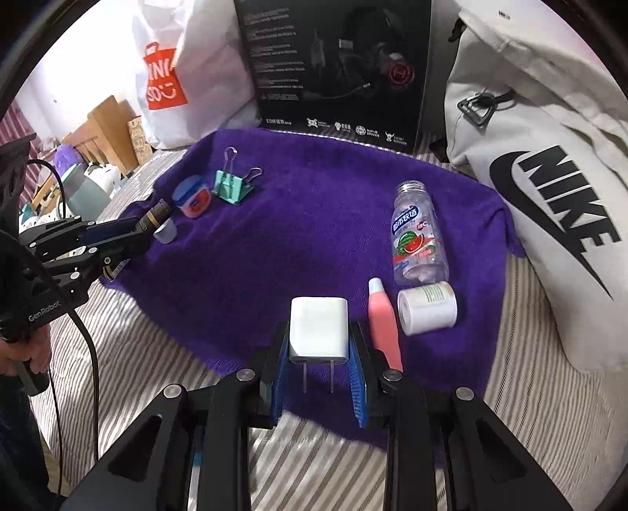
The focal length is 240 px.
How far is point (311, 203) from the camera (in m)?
0.212
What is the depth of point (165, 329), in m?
0.133
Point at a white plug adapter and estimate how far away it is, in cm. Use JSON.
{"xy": [318, 330], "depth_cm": 10.4}
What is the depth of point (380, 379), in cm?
7.5
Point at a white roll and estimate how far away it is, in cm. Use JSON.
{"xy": [427, 307], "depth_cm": 12.9}
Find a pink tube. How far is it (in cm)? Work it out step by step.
Pixel: (384, 322)
Opposite edges: (369, 327), (397, 323)
Apparent size = sqrt((397 - 369)^2 + (327 - 323)^2) = 28 px
True size ≈ 1.7 cm
Depth = focal length * true size / apparent size = 240 * 1.7 / 28 = 14.6 cm
